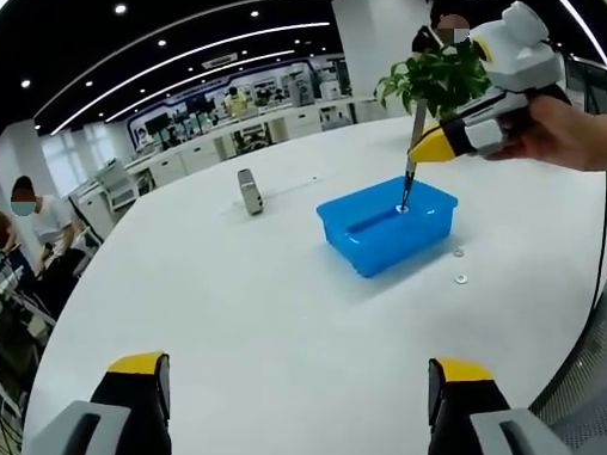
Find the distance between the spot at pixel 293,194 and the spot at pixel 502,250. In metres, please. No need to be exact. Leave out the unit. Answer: 0.42
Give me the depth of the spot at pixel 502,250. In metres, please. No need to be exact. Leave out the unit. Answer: 0.26
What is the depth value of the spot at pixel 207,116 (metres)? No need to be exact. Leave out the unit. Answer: 4.73
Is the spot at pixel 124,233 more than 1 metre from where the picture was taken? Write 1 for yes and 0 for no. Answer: 0
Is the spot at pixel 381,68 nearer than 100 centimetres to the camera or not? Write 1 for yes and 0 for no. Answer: 0
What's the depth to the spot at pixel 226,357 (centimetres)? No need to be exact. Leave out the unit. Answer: 23
